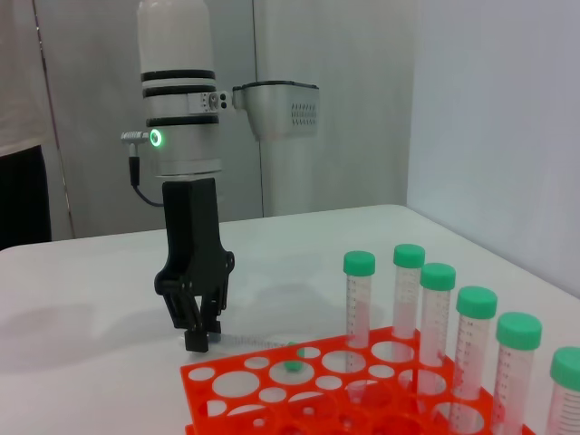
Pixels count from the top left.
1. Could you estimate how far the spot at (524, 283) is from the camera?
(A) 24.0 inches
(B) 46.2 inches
A
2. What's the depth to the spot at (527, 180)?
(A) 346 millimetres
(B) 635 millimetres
B
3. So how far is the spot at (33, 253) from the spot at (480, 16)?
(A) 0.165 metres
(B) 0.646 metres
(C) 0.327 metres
B
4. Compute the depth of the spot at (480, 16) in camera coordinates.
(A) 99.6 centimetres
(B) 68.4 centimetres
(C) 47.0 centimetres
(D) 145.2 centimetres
B
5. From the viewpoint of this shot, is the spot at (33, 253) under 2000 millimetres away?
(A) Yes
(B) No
A
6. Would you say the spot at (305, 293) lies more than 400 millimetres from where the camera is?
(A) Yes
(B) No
A
